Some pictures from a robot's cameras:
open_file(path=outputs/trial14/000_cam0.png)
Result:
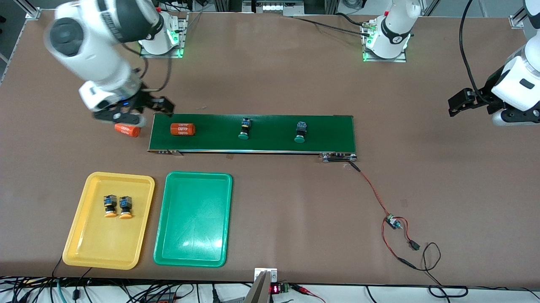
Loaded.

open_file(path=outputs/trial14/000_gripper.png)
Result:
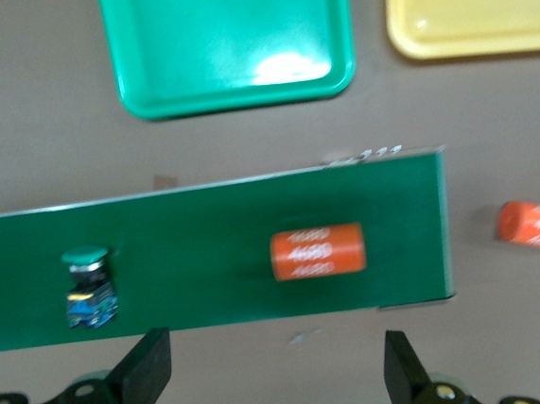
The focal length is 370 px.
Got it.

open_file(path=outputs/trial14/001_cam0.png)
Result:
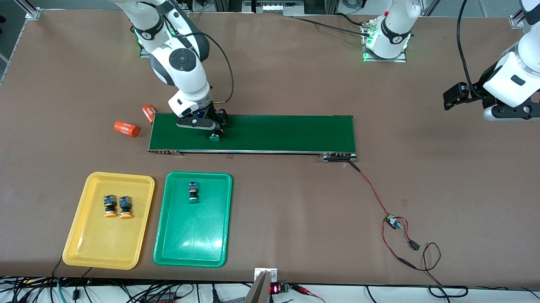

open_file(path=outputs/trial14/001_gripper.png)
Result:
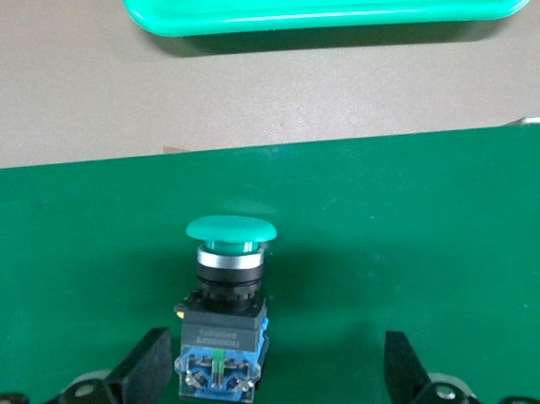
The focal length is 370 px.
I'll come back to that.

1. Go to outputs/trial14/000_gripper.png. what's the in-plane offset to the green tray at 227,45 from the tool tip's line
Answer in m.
Left 0.072 meters, then up 0.208 meters
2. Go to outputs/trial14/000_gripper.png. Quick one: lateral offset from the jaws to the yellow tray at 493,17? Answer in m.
Right 0.212 meters
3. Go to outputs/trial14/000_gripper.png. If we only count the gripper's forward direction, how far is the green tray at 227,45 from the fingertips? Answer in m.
0.261 meters
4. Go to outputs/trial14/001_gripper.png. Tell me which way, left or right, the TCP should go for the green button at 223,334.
Left
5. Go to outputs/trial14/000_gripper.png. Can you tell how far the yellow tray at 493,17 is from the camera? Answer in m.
0.383 meters
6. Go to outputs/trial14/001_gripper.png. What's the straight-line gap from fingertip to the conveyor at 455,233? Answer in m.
0.097 meters
